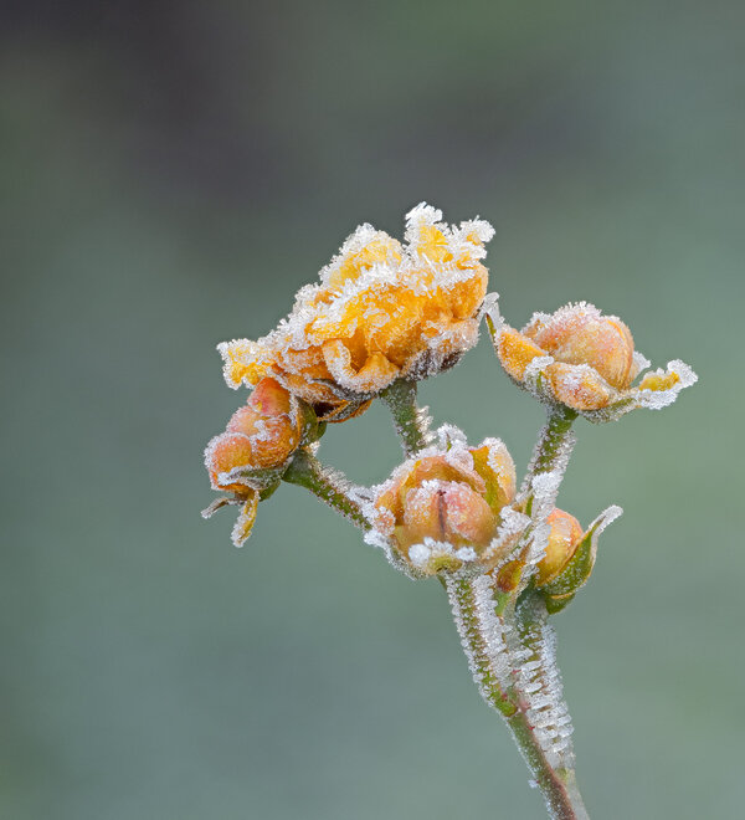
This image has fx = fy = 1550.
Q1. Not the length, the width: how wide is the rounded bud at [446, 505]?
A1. 1.9 cm

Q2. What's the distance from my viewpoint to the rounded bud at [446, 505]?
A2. 19.3 cm

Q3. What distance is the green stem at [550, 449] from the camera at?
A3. 21.4 cm

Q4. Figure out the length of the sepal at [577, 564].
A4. 1.7 cm

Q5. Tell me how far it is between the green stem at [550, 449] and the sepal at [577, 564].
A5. 1.7 cm

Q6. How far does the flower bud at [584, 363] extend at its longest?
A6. 2.7 cm

